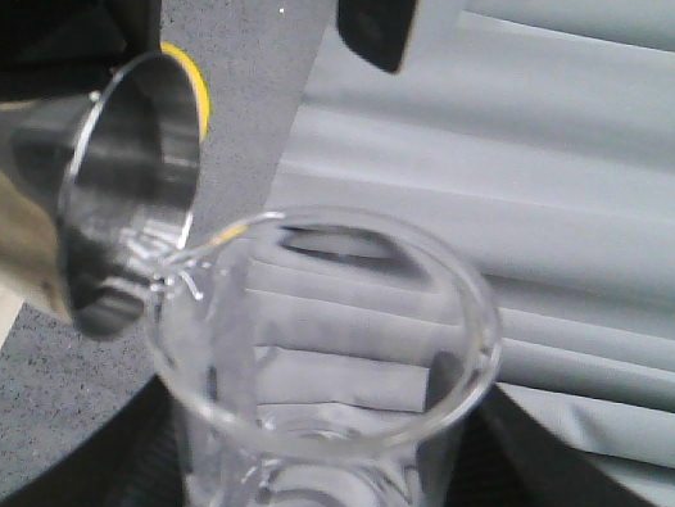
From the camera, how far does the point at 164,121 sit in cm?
11.3

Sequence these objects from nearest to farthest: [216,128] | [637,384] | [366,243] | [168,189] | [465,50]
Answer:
1. [366,243]
2. [168,189]
3. [216,128]
4. [637,384]
5. [465,50]

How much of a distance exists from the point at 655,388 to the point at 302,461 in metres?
0.580

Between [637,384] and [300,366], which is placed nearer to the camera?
[300,366]

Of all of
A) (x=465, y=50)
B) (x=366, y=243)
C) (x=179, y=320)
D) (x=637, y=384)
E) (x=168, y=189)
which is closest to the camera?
(x=179, y=320)

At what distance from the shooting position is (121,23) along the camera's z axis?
0.477 ft

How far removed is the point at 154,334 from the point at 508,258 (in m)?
0.602

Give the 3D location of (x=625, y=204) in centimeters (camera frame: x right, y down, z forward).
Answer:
(30.6, -5.2, 67.8)

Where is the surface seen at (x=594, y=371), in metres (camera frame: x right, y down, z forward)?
(0.228, 0.104, 0.572)

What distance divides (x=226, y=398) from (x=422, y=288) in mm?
40

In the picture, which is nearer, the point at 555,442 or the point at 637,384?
the point at 555,442

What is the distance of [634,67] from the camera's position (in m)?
0.700

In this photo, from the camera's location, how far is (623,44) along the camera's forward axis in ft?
2.355

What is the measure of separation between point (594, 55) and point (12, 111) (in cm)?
73.4

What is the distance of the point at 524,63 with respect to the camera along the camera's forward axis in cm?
72.2

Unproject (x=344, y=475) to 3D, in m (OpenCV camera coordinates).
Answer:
(0.001, 0.025, 0.072)

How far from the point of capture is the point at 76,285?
0.106m

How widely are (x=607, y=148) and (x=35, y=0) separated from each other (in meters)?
0.705

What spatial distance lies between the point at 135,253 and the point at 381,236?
49 mm

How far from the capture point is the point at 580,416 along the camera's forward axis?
556mm

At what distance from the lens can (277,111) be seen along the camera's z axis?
67.2cm

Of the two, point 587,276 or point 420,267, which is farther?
point 587,276

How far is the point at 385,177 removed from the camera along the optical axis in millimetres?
701
